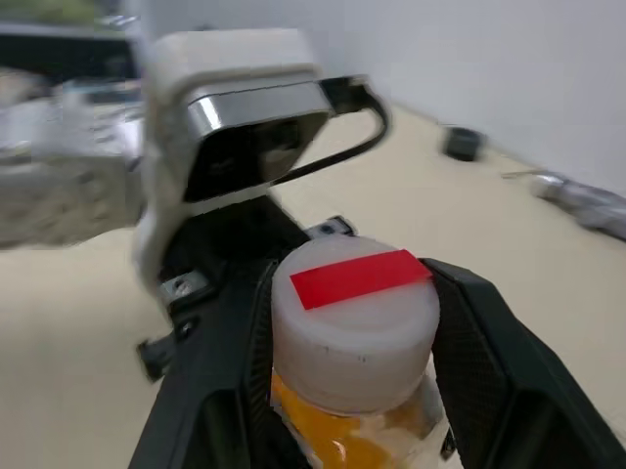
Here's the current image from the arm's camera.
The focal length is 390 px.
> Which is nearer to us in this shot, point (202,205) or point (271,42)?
Point (271,42), by the look of it.
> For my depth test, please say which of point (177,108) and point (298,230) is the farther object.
Point (298,230) is deeper.
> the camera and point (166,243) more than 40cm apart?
No.
